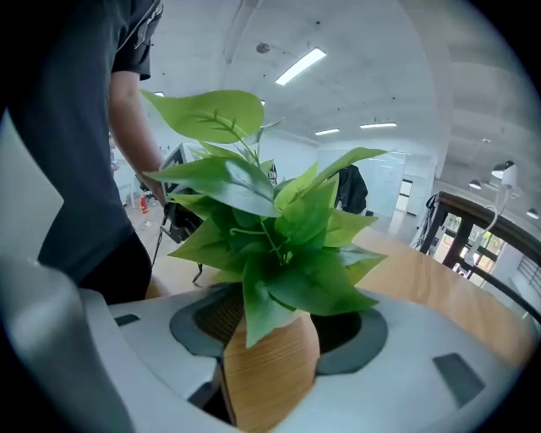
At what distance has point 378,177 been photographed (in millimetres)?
3683

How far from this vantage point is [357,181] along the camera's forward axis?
4.756 ft

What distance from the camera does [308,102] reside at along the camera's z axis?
3.309m

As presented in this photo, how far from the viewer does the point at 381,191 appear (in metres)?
3.659

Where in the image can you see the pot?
[267, 368]

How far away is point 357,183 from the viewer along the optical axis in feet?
4.772

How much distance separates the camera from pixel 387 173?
11.217 feet
